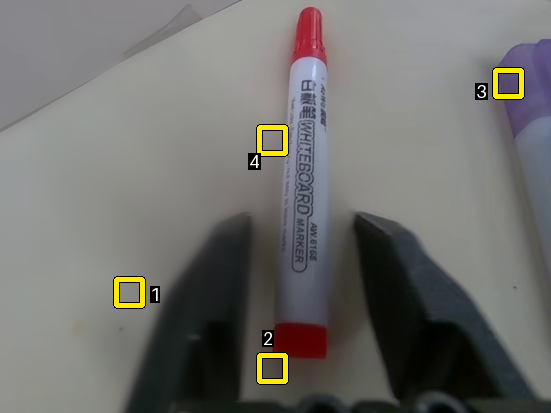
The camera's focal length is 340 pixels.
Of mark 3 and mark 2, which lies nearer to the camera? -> mark 2
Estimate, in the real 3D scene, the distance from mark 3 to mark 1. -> 14.1 cm
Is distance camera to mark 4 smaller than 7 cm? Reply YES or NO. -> NO
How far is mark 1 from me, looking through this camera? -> 9.5 cm
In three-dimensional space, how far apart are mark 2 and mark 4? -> 6.8 cm
